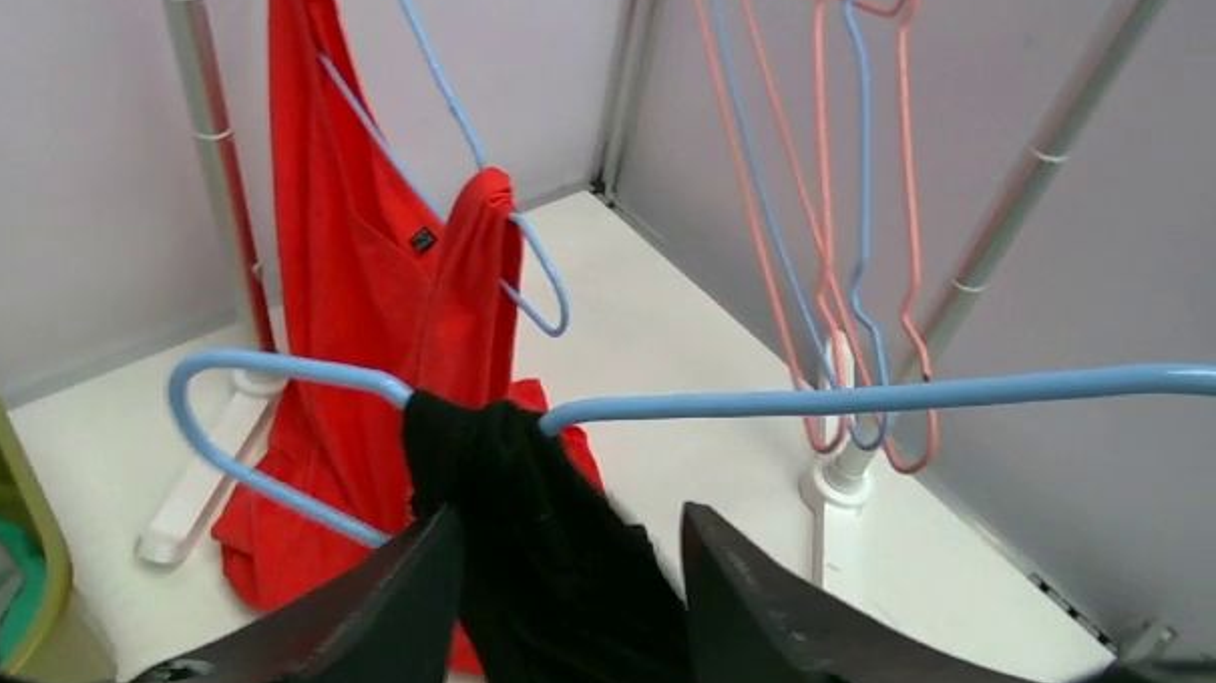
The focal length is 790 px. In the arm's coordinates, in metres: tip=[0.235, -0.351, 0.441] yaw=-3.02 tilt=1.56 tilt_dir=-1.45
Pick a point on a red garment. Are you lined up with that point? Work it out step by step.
Red garment: at (396, 292)
Spot straight below the gripper: (569, 520)
Offset right in the picture ≈ -0.094 m
Offset up in the picture ≈ 0.322 m
Picture right, in the arm's axes = (cos(yaw), sin(yaw)) = (cos(-3.02), sin(-3.02)) = (-0.993, -0.121)
Picture up, in the arm's axes = (-sin(yaw), cos(yaw)) = (0.121, -0.993)
Move = offset right · picture right + offset up · picture up = -0.094 · (-0.993, -0.121) + 0.322 · (0.121, -0.993) = (0.132, -0.308) m
New position = tip + move = (0.235, -0.351) + (0.132, -0.308) = (0.367, -0.659) m
Length of the move = √(0.132² + (-0.308)²) = 0.335 m
Lined up (within 0.02 m)? 0.335 ≥ 0.02, so no
